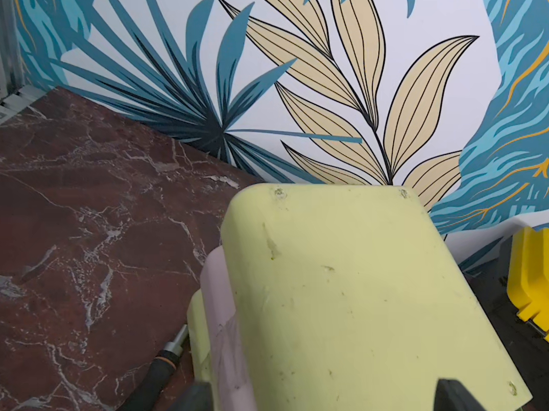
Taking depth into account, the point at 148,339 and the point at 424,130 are 452 mm apart.
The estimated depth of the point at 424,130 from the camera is 501 mm.
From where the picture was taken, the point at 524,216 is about 563 mm away.
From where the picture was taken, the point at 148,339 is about 398 mm away.
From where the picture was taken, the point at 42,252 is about 421 mm away.
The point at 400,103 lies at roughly 481 mm from the camera.
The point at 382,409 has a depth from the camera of 191 mm.
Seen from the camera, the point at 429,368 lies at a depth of 217 mm.
